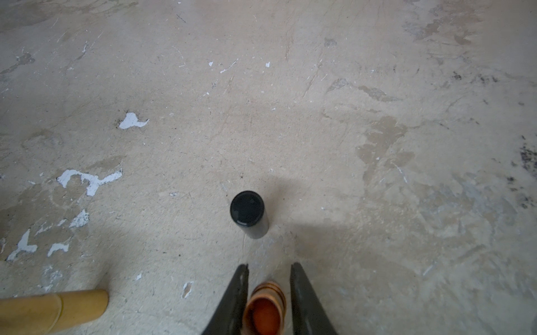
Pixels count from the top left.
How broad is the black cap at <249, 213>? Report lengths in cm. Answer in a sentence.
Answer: The real-world width of the black cap at <249, 213> is close to 2.0 centimeters.
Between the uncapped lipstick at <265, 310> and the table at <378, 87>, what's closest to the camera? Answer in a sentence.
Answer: Depth-wise, of the uncapped lipstick at <265, 310> and the table at <378, 87>, the nearer is the uncapped lipstick.
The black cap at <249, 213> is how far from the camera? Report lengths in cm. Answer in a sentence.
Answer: The black cap at <249, 213> is at a depth of 10.7 centimeters.
